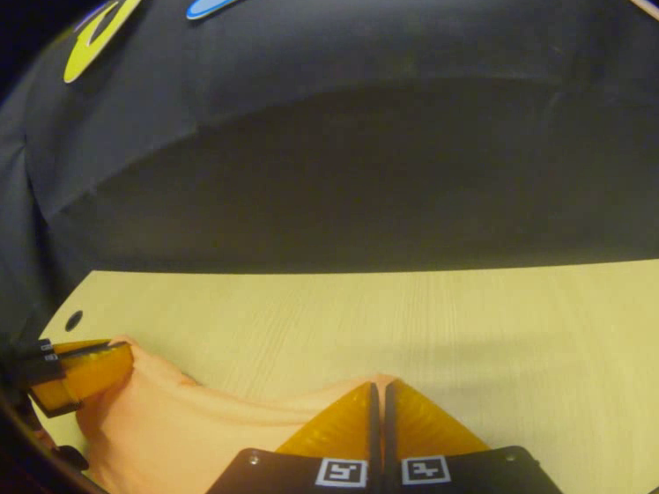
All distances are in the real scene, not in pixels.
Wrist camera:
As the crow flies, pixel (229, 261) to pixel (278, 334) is 0.144 meters.
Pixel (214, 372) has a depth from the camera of 0.203 meters.
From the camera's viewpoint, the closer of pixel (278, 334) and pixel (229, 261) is pixel (278, 334).
